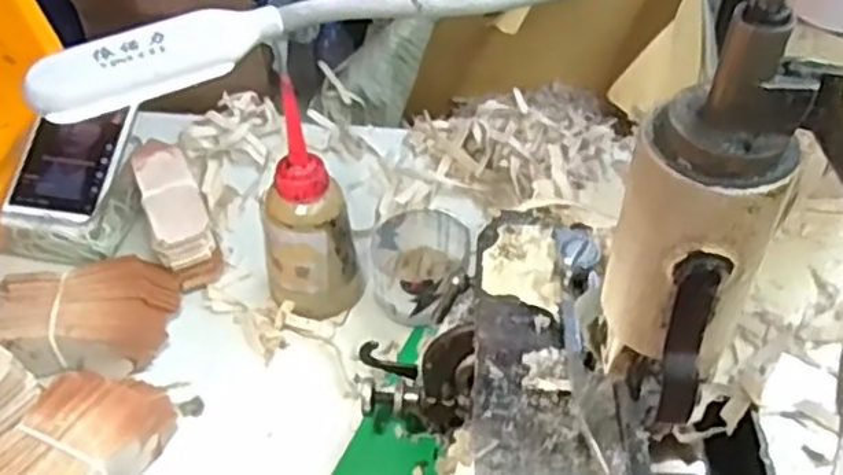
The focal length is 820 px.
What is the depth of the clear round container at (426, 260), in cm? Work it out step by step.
Edges: (423, 208), (423, 326)
Real span ≈ 8.5 cm
Span in the image = 326 − 208 = 118 px
Depth = focal length × real span ÷ span in the image = 820 × 8.5 ÷ 118 = 59.1 cm
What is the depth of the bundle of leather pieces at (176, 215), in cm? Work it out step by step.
Edges: (150, 139), (198, 288)
Real span ≈ 11.7 cm
Span in the image = √((198 − 150)² + (288 − 139)²) = 157 px
Depth = focal length × real span ÷ span in the image = 820 × 11.7 ÷ 157 = 61.1 cm
